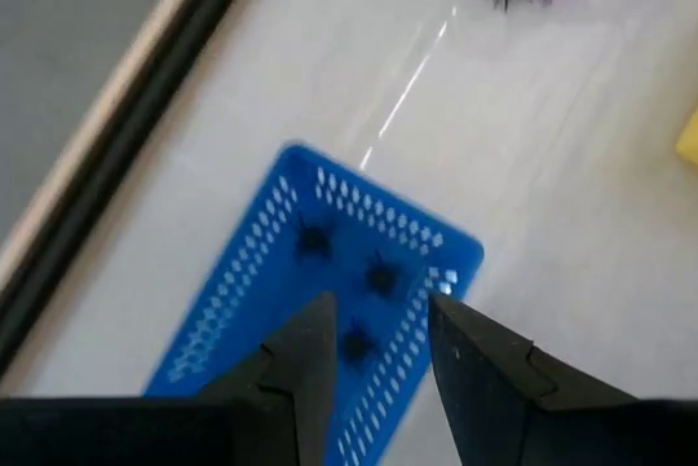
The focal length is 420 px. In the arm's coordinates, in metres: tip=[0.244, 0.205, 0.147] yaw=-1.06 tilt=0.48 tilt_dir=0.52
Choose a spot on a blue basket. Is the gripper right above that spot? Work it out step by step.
Blue basket: at (387, 237)
Where the gripper would land: (365, 299)
Gap right in the image ≈ 0.012 m
Gap up in the image ≈ 0.037 m
Image right, in the arm's axes = (cos(yaw), sin(yaw)) = (cos(-1.06), sin(-1.06)) = (0.489, -0.872)
Image up, in the arm's axes = (-sin(yaw), cos(yaw)) = (0.872, 0.489)
Move = gap right × image right + gap up × image up = 0.012 × (0.489, -0.872) + 0.037 × (0.872, 0.489) = (0.038, 0.008) m
Target = tip + move = (0.244, 0.205) + (0.038, 0.008) = (0.282, 0.213) m
Distance to move = √(0.038² + 0.008²) = 0.039 m
Lined up (within 0.02 m)? 0.039 ≥ 0.02, so no
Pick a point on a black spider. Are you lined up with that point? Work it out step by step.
Black spider: at (358, 344)
Where the gripper would land: (365, 299)
Gap right in the image ≈ -0.004 m
Gap up in the image ≈ -0.028 m
Image right, in the arm's axes = (cos(yaw), sin(yaw)) = (cos(-1.06), sin(-1.06)) = (0.489, -0.872)
Image up, in the arm's axes = (-sin(yaw), cos(yaw)) = (0.872, 0.489)
Move = gap right × image right + gap up × image up = -0.004 × (0.489, -0.872) + (-0.028) × (0.872, 0.489) = (-0.026, -0.010) m
Target = tip + move = (0.244, 0.205) + (-0.026, -0.010) = (0.218, 0.195) m
Distance to move = √((-0.026)² + (-0.010)²) = 0.028 m
Lined up (within 0.02 m)? 0.028 ≥ 0.02, so no
